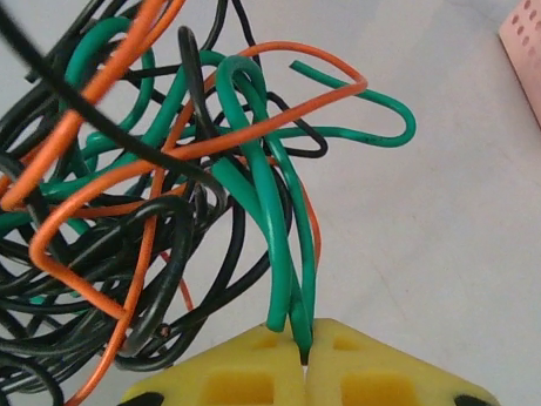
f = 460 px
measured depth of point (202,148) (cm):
7.7
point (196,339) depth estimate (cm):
17.9
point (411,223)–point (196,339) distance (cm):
12.8
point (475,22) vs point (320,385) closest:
point (320,385)
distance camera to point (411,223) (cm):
24.4
